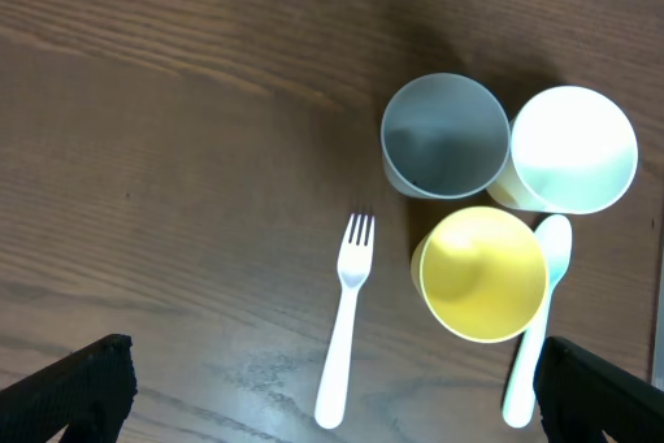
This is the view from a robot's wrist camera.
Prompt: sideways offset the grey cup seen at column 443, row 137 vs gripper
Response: Right 8.7 cm.

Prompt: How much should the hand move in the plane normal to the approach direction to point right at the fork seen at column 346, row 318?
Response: Right 1.3 cm / down 14.3 cm.

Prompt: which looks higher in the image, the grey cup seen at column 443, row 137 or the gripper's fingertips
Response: The grey cup seen at column 443, row 137.

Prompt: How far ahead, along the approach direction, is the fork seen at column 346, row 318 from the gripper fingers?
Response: 18.0 cm.

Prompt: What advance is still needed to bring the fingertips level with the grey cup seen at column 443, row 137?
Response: 24.3 cm.

